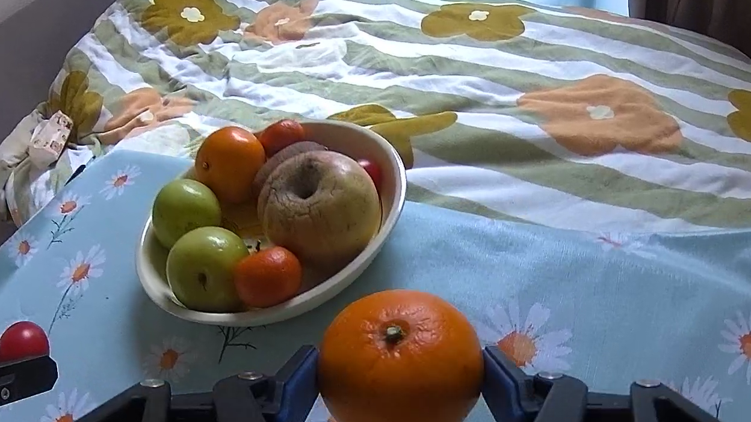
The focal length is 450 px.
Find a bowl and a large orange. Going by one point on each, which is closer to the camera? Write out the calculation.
Bowl: pixel (352, 140), depth ≈ 34.4 cm
Large orange: pixel (402, 362), depth ≈ 11.4 cm
Comparison: 11.4 < 34.4
Closer to the camera: large orange
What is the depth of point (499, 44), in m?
0.892
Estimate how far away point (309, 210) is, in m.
0.246
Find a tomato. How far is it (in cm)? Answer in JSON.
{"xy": [24, 341], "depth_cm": 15.8}
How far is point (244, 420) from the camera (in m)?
0.077
